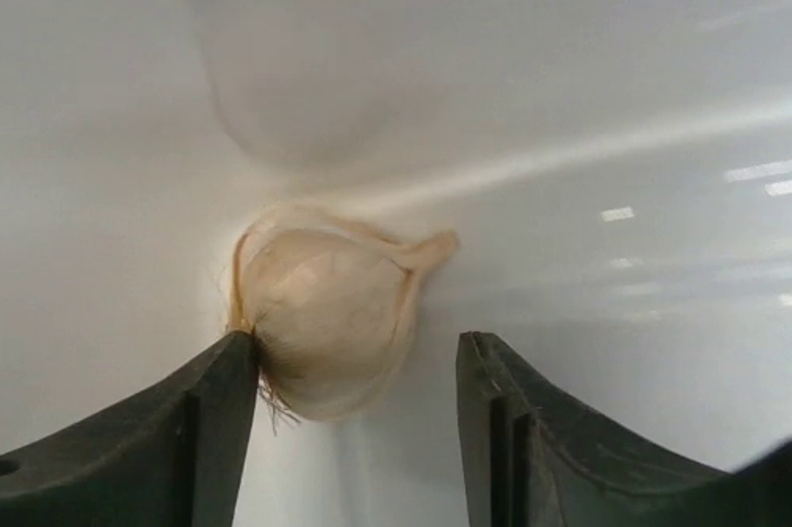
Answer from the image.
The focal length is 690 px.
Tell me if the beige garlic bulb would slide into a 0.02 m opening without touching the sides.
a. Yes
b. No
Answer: b
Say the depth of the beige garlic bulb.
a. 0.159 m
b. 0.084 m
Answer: a
